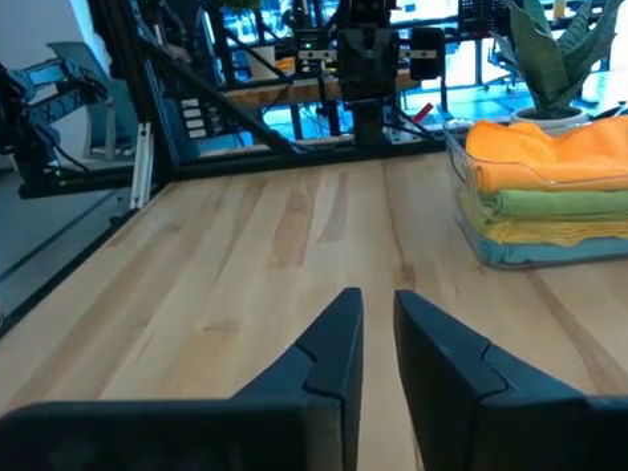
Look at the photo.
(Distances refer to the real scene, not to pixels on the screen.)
The direct distance between pixel (478,305) and pixel (483,303) works out to 0.006 metres.
The direct distance between pixel (385,142) and pixel (47,36) works out to 2.863 metres.
The direct distance between pixel (1,81) and pixel (328,430) works out to 0.892 metres.
Along the camera's viewing axis, pixel (328,430) is 0.043 metres out.
The depth of pixel (1,81) is 0.730 metres.
Between pixel (497,208) and pixel (47,36), the object deeper in the scene is pixel (47,36).
